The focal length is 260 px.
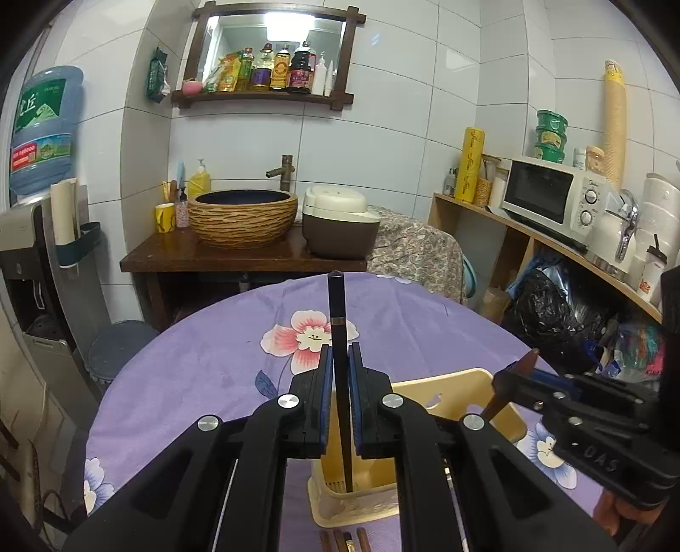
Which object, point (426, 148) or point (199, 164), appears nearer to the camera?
point (199, 164)

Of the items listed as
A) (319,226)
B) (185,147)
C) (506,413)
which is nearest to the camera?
(506,413)

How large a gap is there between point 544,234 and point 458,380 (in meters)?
0.815

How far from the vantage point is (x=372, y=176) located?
1120 mm

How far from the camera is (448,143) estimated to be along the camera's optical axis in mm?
1105

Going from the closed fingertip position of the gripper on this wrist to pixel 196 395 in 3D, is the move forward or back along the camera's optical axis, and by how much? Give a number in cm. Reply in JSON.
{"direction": "forward", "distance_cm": 14.9}

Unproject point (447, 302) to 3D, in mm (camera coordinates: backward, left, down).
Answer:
(-567, -245, 41)

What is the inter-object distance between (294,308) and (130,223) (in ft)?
2.221

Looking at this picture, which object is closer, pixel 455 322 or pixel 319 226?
pixel 455 322

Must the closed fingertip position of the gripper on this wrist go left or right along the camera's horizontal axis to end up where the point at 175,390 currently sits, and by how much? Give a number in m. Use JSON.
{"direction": "left", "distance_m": 0.220}

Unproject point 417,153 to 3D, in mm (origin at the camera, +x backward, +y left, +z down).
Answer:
(-1104, -371, -636)

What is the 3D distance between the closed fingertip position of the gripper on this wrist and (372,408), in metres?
0.056

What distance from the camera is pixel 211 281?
41.17 inches

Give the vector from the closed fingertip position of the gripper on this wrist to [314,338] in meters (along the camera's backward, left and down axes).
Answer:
(-0.293, 0.043, 0.053)

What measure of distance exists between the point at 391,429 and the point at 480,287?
126.2 centimetres

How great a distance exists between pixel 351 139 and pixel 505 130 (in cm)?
74.3

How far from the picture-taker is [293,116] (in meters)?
0.916

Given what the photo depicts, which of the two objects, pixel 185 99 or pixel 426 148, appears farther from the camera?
pixel 426 148

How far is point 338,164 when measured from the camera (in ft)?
3.482

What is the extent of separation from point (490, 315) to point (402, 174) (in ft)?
2.507

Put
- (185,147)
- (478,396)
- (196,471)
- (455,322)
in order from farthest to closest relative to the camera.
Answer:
(185,147), (455,322), (478,396), (196,471)

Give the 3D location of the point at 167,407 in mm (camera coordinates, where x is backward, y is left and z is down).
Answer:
(-249, 219, 155)

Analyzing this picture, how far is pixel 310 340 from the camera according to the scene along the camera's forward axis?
417 millimetres

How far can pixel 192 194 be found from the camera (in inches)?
35.19

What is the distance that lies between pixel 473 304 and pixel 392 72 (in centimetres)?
119.0

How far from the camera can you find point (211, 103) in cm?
79.4

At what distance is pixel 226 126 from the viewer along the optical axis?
0.864m
